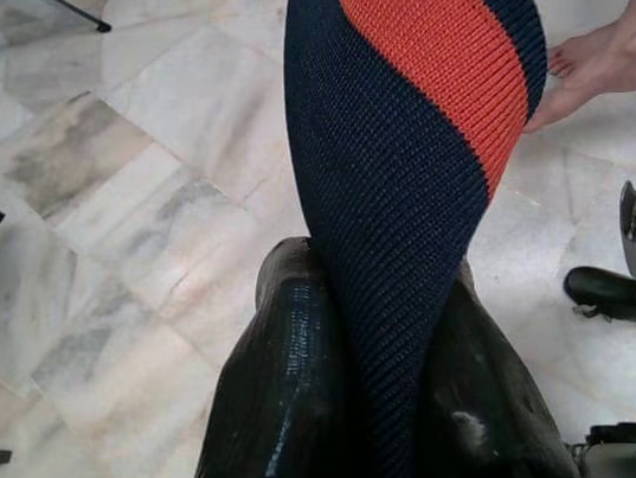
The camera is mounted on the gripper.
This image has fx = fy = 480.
Which is closer: the spot at pixel (248, 228), the spot at pixel (489, 7)? Reply in plain English.
The spot at pixel (489, 7) is closer.
Depth estimate for the spot at pixel (53, 425), please. Reply in plain English.
About 92.6 cm.
Let me know the depth of the spot at pixel (241, 166). Reply in plain English.
Around 100.2 cm.
Range to the spot at pixel (167, 339)? Reply in plain English.
Around 91.8 cm.
Can you estimate how far the spot at pixel (248, 228) is from the spot at pixel (53, 425)? Reply in plain English.
Roughly 52.8 cm.
The spot at pixel (244, 223) — depth? Reply in plain English.
Roughly 95.7 cm.
camera to the spot at pixel (226, 178) distance pls
Reply in plain English.
Maybe 100.0 cm.
